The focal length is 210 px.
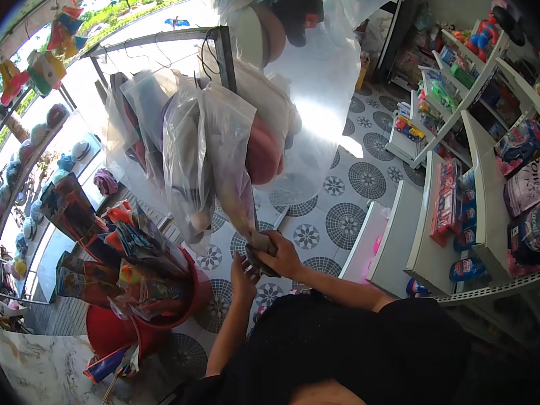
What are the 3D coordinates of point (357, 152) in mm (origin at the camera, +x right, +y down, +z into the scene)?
(822, -475, 1793)

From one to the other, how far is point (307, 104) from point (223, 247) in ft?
3.506

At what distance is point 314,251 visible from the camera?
1380 mm

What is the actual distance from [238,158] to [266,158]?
189mm

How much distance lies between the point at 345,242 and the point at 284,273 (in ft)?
3.663

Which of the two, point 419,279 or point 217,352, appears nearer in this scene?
point 217,352

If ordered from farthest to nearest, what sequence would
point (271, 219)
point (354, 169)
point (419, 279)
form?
point (354, 169)
point (271, 219)
point (419, 279)

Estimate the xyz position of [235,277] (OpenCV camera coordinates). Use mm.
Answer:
(-83, 178, 465)

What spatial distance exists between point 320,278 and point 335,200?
48.87 inches

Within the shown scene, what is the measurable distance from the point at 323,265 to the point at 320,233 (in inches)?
9.27

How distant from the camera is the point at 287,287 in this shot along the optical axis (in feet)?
4.127

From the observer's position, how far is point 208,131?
32.6 cm

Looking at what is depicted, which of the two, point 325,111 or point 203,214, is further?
point 325,111

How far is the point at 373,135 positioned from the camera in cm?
195.4

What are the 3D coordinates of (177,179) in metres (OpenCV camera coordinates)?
(-0.180, -0.046, 0.375)

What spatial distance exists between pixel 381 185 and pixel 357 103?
1.216m

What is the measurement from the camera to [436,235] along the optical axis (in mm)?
594

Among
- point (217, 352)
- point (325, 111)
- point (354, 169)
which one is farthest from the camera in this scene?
point (354, 169)

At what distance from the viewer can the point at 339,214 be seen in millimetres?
1526

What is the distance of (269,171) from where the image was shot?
549 millimetres

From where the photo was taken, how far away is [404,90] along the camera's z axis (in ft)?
7.869

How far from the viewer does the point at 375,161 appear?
1.782 meters
